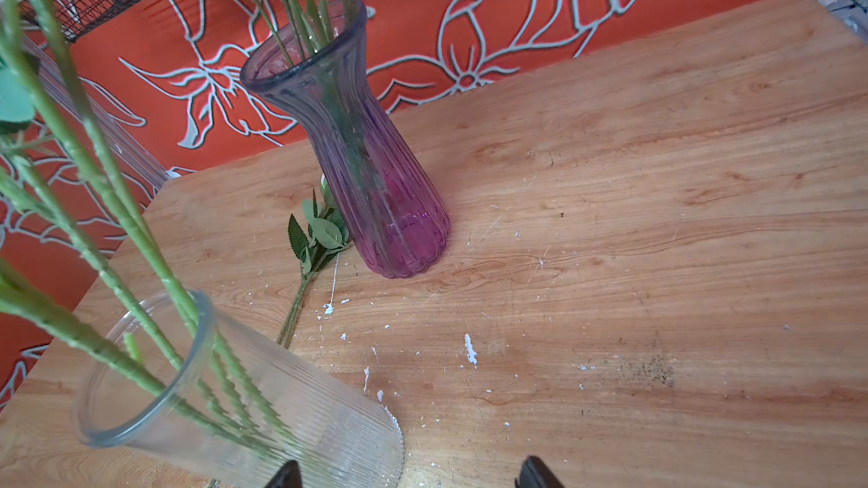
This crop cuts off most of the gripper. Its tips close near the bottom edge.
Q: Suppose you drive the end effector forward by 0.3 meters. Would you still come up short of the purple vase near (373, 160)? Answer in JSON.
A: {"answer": false}
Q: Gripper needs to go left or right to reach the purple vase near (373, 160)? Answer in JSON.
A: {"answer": "left"}
